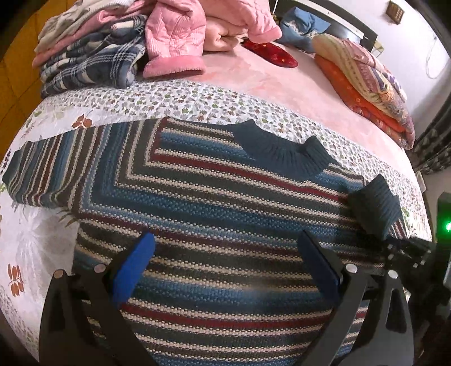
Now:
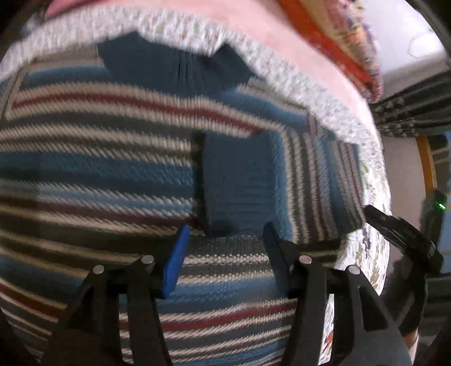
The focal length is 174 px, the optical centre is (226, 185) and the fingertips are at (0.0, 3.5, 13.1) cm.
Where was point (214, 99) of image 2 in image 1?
[313, 180]
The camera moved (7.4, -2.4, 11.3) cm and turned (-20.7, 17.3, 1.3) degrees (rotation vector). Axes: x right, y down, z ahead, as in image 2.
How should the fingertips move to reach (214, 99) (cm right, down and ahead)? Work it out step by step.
Same point in image 1: (313, 180)
Lens distortion: too large to triangulate
Estimated depth ≈ 15.5 cm
Right of the camera ≈ -1.2 cm
Down from the camera ≈ -8.4 cm
Offset = (right, down, depth) - fingertips = (-1.2, -8.4, 15.5) - (0.0, 3.5, 13.1) = (-1.2, -11.9, 2.4) cm
Would closing now pinch that exact spot? no
